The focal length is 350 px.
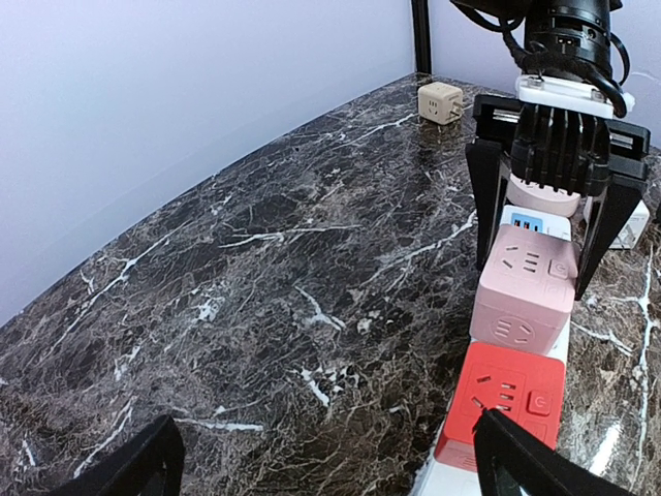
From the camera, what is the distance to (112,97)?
0.41m

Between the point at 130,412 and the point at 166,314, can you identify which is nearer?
the point at 130,412

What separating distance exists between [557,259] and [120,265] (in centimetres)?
48.2

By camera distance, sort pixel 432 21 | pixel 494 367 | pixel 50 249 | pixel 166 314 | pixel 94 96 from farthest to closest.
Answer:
pixel 432 21 → pixel 50 249 → pixel 94 96 → pixel 166 314 → pixel 494 367

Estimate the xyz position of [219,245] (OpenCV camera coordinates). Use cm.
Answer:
(-12.4, -0.5, 41.6)

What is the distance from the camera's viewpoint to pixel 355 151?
0.52 metres

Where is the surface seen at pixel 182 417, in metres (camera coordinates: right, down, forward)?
(-0.120, 0.144, 0.263)

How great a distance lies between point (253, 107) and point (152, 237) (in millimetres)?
288

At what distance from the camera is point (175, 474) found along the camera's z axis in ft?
0.27

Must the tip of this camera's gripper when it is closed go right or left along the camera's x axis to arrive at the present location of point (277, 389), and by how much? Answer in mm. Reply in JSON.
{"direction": "left", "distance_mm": 40}

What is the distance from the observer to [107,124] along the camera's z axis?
428mm

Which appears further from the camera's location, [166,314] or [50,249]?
[50,249]

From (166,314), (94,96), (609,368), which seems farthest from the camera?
(94,96)

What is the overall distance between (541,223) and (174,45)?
0.54 m

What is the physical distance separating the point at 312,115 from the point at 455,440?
64.4 cm

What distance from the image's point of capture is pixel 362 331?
30.1cm

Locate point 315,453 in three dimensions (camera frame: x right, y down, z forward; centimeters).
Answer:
(-0.5, 14.9, 23.1)

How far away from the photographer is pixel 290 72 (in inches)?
23.51

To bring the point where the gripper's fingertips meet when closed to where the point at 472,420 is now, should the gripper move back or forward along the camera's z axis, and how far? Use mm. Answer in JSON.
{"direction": "forward", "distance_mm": 57}

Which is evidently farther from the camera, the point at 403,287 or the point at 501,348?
the point at 403,287

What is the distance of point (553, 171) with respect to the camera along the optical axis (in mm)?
96

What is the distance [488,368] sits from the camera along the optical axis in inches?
6.57

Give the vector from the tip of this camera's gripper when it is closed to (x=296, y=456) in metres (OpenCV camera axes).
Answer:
(-0.021, 0.098, 0.139)

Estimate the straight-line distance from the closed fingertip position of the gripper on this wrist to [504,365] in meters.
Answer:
0.12

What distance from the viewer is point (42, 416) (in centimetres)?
27.0

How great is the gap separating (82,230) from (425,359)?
1.667ft

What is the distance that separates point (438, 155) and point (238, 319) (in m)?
0.35
